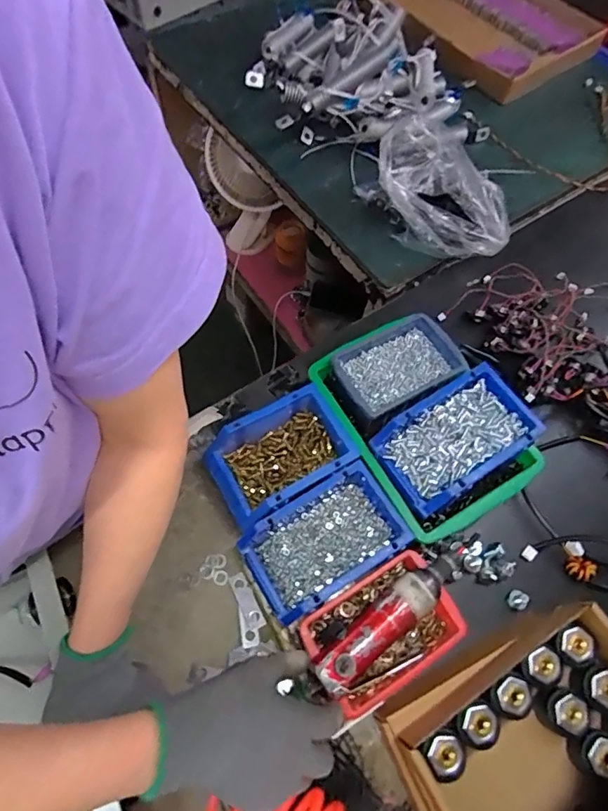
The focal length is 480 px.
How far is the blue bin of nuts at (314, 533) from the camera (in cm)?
51.8
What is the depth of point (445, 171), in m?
0.663
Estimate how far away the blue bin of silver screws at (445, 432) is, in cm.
51.7
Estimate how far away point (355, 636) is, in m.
0.434
